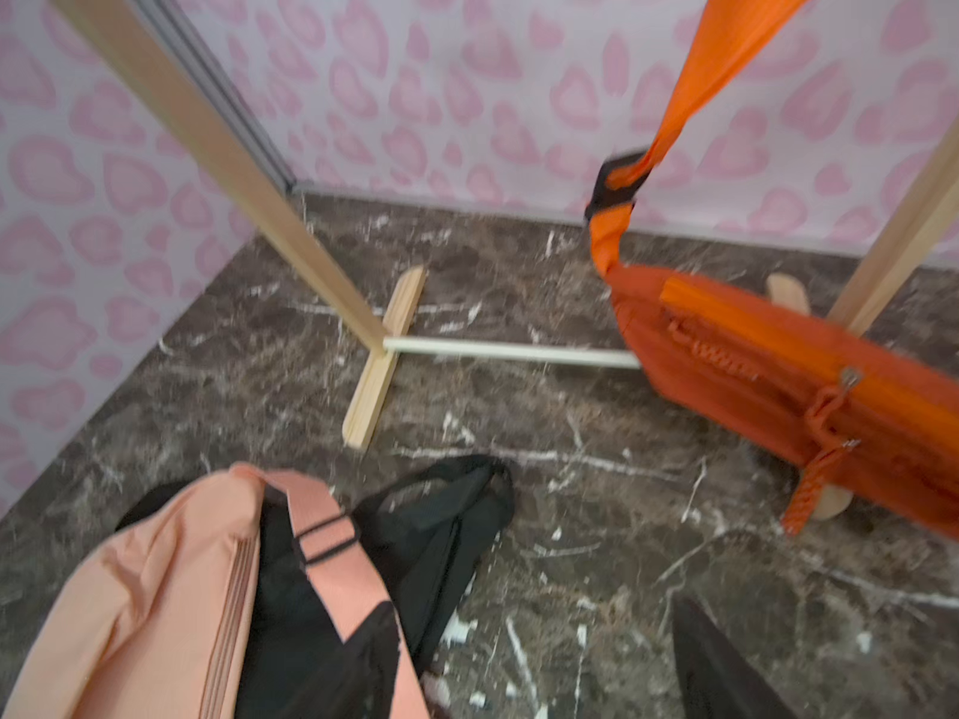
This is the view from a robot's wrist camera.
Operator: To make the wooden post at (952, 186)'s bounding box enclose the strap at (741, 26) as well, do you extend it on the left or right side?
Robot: Left.
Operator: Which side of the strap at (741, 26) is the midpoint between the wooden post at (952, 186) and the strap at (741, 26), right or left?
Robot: Right.
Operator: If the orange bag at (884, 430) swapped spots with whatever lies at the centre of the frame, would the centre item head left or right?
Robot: Right.
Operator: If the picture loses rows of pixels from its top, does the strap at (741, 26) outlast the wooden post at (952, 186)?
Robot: No.
